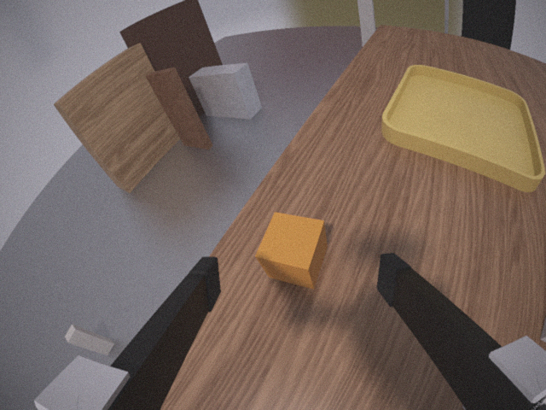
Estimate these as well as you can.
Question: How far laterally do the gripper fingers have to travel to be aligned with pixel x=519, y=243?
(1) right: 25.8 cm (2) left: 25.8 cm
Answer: (1)

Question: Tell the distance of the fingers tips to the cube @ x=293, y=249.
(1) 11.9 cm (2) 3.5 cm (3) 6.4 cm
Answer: (3)

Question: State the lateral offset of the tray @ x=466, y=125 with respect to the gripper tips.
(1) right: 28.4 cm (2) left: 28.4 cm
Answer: (1)

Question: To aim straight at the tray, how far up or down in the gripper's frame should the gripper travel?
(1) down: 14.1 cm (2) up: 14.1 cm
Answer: (2)

